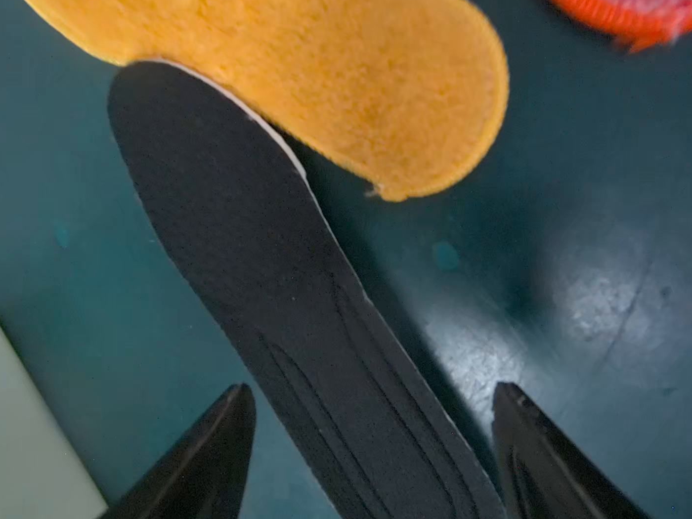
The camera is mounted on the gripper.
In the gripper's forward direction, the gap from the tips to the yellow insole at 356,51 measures 2.5 in.
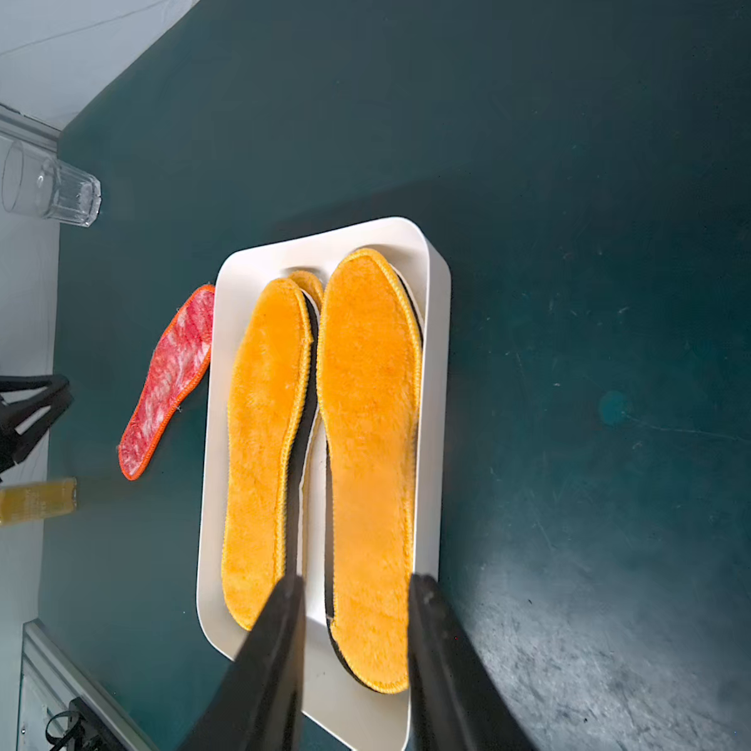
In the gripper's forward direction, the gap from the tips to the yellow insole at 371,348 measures 6.5 in.
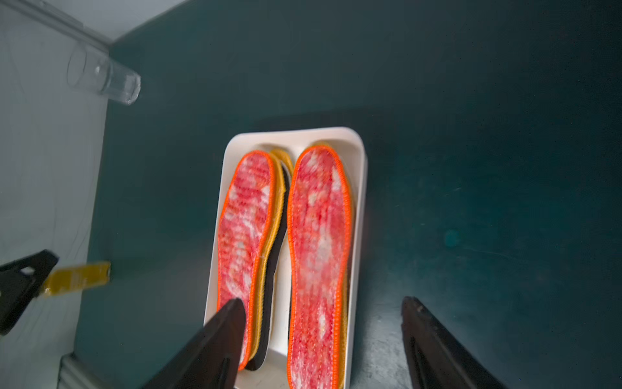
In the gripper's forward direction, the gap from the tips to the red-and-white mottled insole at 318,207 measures 5.0 in.
